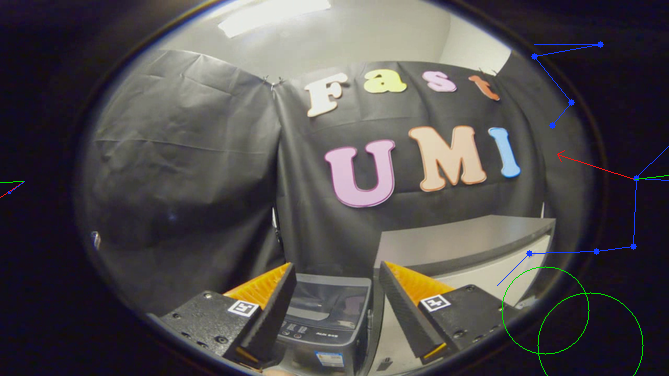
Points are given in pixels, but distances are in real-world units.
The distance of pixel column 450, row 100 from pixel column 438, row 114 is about 12 cm.
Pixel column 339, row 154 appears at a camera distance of 66 cm.
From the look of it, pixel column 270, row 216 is 71 cm from the camera.
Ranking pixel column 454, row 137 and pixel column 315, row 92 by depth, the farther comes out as pixel column 315, row 92.
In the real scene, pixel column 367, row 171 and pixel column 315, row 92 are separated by 52 cm, point to point.
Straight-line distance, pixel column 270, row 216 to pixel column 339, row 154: 43 cm.
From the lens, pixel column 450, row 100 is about 51 cm away.
